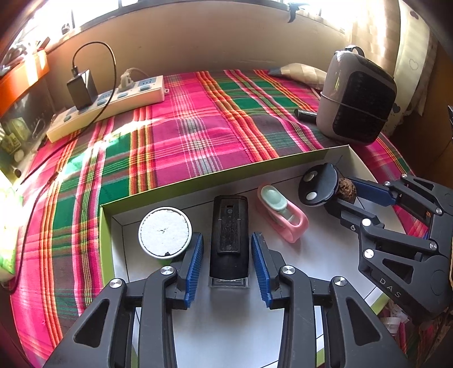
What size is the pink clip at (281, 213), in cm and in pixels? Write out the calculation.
True size ~ 4.8 cm
Opposite edges: (257, 189), (302, 234)
Size in the image = sqrt((302 - 257)**2 + (234 - 189)**2) = 64 px
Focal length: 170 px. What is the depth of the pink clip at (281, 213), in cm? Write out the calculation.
Depth = focal length * true size / size in the image = 170 * 4.8 / 64 = 12.8 cm
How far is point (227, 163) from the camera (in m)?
0.173
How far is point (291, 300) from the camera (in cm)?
5.8
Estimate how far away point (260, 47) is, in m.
0.351
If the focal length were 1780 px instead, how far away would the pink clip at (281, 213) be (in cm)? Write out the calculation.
Depth = focal length * true size / size in the image = 1780 * 4.8 / 64 = 133.5 cm
